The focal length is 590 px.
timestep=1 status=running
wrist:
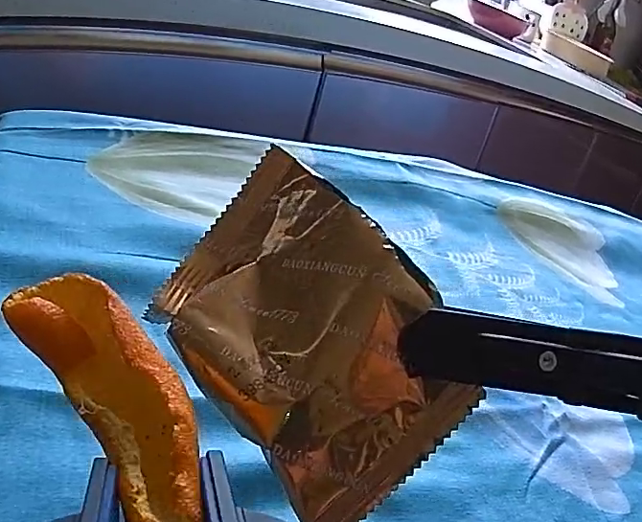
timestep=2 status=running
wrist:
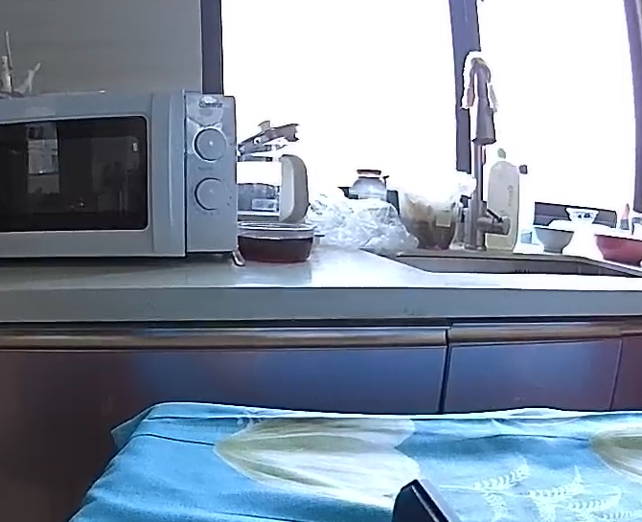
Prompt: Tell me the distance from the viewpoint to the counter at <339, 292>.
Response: around 71.8 cm

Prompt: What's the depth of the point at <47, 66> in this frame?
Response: around 108.2 cm

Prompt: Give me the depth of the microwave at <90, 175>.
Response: around 79.7 cm

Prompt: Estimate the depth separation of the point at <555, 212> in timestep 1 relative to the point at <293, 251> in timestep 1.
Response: around 32.6 cm

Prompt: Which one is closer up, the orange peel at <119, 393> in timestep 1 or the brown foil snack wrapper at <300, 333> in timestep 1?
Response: the orange peel

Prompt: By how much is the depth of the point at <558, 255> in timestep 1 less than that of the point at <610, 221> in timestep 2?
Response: 115.0 cm

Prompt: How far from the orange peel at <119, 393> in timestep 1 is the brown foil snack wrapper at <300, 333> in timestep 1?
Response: around 6.4 cm

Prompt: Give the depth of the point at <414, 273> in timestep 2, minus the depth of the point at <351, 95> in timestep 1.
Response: 12.0 cm

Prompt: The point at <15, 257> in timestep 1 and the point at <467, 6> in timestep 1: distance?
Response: around 133.3 cm

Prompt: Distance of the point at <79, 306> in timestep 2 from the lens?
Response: around 63.2 cm

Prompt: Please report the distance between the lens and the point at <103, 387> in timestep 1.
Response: around 12.4 cm

